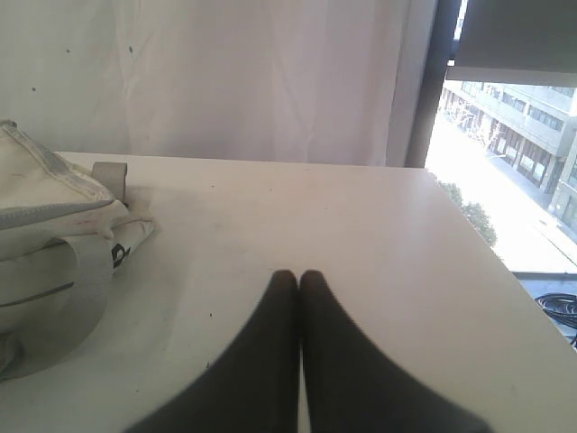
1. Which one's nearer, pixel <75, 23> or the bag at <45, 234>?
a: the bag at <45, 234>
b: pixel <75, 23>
a
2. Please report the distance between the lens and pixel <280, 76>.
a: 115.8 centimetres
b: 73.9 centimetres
b
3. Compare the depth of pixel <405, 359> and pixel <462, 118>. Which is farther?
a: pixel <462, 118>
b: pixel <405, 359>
a
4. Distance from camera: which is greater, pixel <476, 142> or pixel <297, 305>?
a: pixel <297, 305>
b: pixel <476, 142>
b
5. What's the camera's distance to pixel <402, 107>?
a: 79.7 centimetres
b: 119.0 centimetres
a
